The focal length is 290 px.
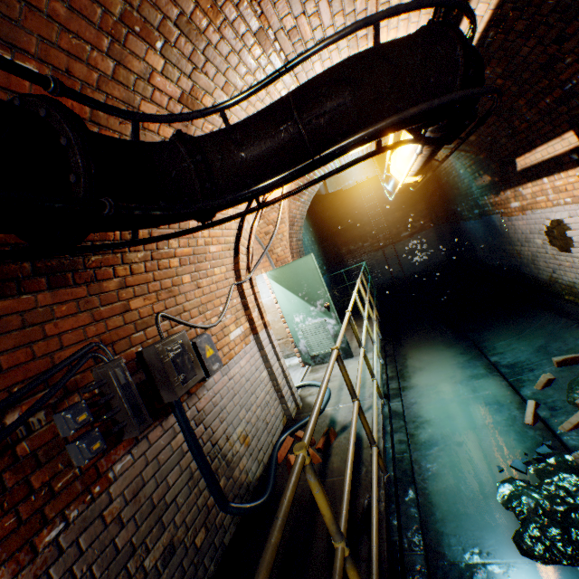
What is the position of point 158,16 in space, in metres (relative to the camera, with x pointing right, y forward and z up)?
(-0.77, 1.70, 1.60)

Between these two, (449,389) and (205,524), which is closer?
(205,524)

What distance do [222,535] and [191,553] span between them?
0.37 m

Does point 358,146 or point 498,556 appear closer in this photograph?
point 358,146

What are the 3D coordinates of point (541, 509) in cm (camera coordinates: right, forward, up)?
(235, 270, -206)

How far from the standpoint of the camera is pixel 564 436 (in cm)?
324

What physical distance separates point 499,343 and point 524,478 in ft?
10.1

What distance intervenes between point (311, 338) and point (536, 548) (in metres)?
3.87

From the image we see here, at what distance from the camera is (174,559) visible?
208 centimetres

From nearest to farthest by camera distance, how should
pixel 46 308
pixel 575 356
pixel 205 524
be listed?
pixel 46 308
pixel 205 524
pixel 575 356

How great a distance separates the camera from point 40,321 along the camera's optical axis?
1.70 m

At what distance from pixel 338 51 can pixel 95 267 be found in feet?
9.36

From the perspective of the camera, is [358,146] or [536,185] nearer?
[358,146]

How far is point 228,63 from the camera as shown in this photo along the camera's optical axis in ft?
7.65

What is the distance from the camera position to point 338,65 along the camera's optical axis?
1.59 meters

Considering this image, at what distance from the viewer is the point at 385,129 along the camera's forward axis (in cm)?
171

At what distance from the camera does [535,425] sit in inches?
145

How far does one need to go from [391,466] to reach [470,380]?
251 centimetres

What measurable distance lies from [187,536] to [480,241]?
357 inches

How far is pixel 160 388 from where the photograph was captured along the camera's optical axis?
2.29 m

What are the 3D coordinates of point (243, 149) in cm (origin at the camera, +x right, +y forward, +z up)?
(-27, 172, 83)

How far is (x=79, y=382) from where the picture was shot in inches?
73.0

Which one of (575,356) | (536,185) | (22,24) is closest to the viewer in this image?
(22,24)
